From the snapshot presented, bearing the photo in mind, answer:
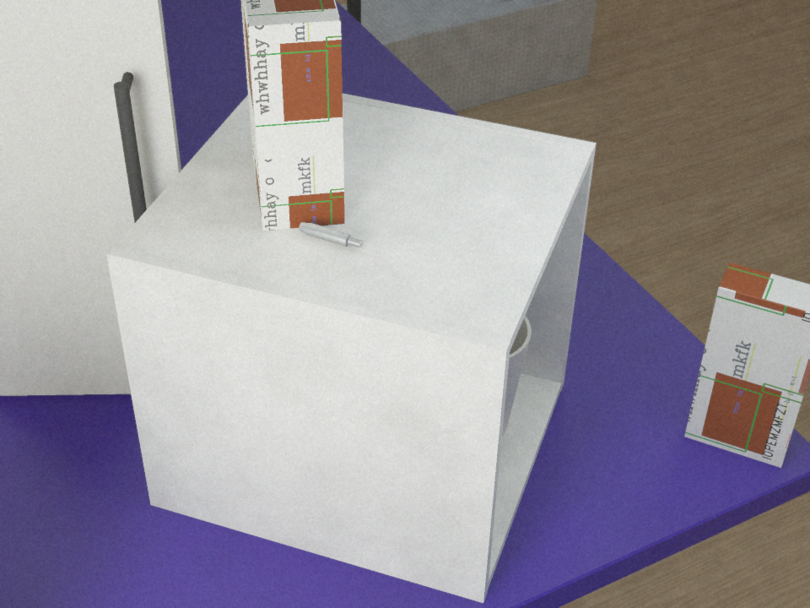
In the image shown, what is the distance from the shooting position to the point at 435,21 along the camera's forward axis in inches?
124.78

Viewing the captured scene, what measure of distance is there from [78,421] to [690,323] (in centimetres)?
180.6

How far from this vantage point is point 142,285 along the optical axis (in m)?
0.883

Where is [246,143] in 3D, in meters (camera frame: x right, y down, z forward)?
(-0.126, -0.128, 0.989)

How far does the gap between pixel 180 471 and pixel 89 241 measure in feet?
0.675

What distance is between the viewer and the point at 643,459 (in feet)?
3.594

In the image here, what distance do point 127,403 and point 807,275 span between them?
204.4cm

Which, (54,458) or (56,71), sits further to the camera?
(54,458)

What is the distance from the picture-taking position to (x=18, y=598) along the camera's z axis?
0.972m

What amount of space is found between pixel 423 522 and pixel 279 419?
0.135 m

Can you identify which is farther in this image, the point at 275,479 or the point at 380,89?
the point at 380,89

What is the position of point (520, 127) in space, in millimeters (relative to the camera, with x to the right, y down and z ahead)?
(304, -467, 3276)

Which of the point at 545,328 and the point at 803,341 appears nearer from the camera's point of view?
the point at 803,341

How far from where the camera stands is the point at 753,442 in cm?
108.6

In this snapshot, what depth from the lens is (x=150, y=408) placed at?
3.170 feet

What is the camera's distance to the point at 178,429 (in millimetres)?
971

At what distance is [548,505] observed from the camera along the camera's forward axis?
105.3cm
